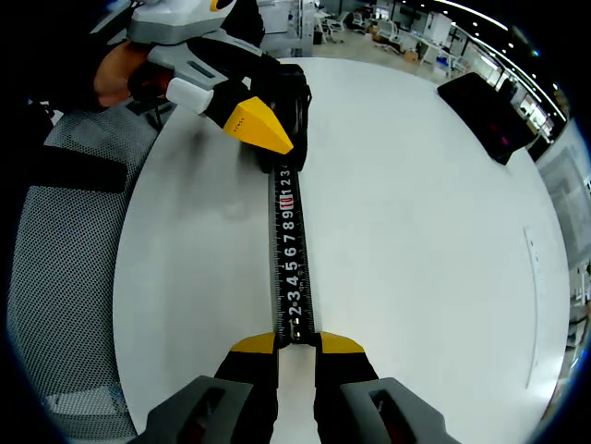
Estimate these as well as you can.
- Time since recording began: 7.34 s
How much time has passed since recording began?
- 7.34 s
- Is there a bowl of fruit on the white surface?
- No, there is no bowl of fruit on it.
- The surface at column 241, row 135 is how far from the camera?
- Roughly 12.5 cm
- What depth would a depth sensor at the camera report for the narrow dark blade at column 290, row 250?
- Roughly 12.6 cm
- Checking: how far is the surface at column 343, row 154 from my camera right now?
- Roughly 18.6 cm
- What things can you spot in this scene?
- Tape measure, white table, mesh chair, two grippers, dark flat object, office background
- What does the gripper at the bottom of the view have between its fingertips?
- The end of a black tape measure
